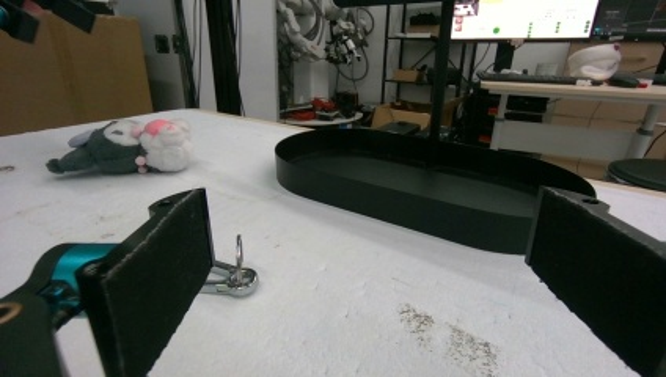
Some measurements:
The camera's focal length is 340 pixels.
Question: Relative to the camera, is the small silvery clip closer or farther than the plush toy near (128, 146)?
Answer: closer

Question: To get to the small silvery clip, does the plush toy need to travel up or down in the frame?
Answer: down

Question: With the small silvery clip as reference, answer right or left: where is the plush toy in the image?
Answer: left

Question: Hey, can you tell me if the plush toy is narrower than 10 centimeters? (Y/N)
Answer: Y

